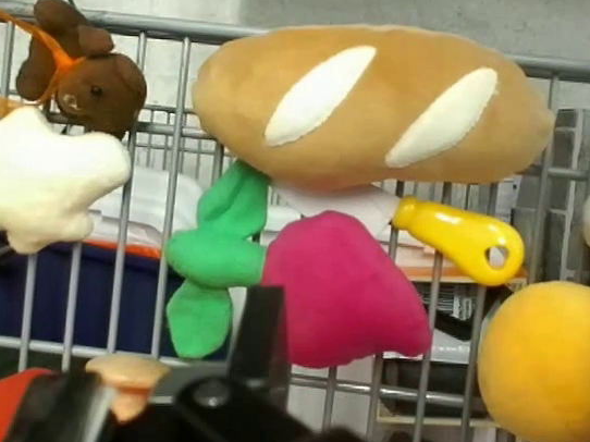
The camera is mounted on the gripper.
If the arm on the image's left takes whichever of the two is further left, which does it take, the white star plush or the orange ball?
the white star plush
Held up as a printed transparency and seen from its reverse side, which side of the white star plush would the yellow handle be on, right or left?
left
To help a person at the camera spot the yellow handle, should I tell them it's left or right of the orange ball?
left
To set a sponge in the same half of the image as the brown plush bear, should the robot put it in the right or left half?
left
